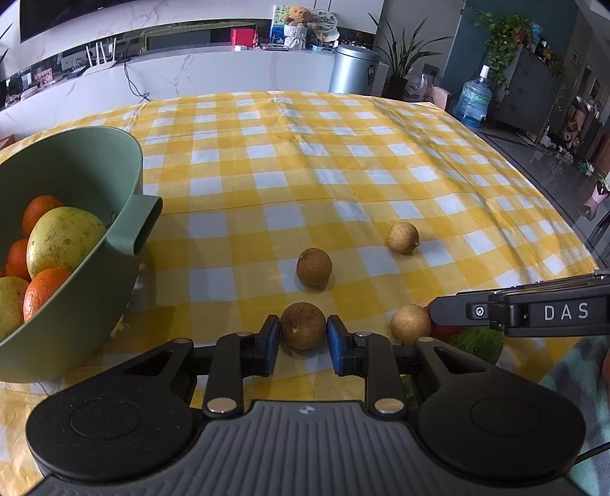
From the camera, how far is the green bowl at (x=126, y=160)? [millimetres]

157 mm.

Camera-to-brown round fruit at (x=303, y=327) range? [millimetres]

144 mm.

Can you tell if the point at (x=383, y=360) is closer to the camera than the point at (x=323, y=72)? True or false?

True.

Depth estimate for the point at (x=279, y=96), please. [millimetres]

429 mm.

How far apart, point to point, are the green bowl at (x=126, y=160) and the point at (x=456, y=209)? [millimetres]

312 mm.

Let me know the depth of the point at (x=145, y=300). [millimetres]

163 mm.

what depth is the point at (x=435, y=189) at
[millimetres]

298 mm.

